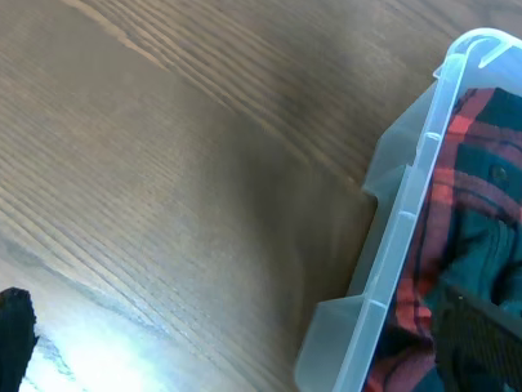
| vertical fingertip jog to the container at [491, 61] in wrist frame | up 1 centimeter |
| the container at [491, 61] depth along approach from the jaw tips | 21 centimeters |
